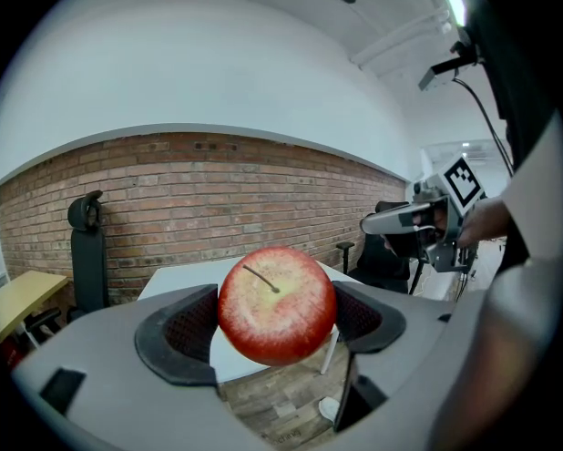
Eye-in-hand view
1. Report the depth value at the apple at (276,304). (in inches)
2.4 in.
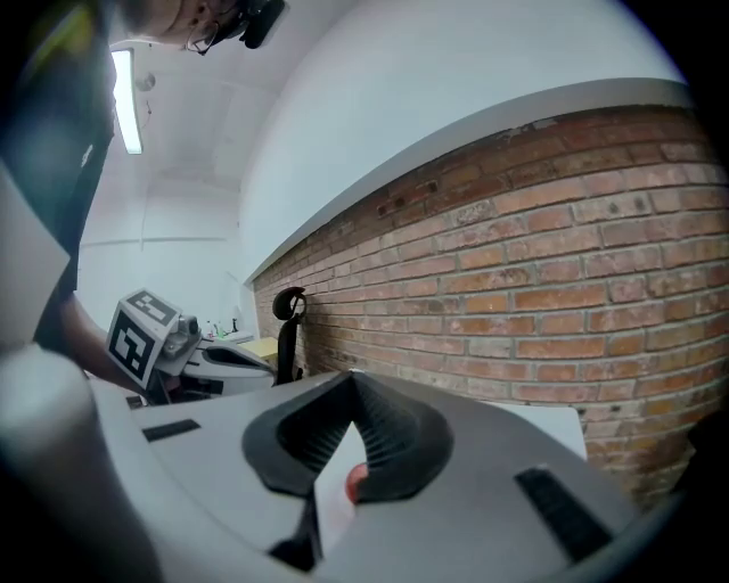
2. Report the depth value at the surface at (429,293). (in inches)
18.8 in.
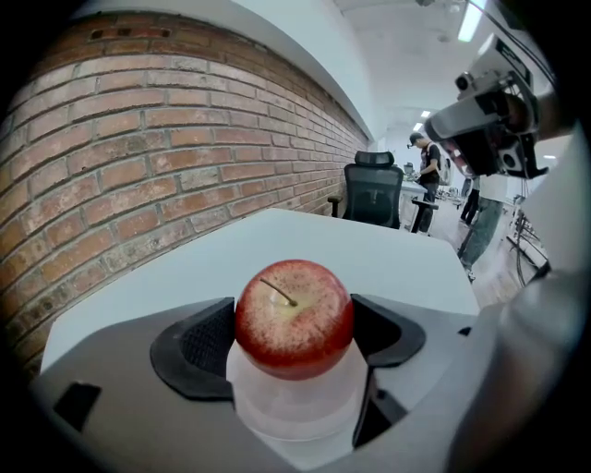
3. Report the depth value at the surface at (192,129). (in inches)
10.0 in.
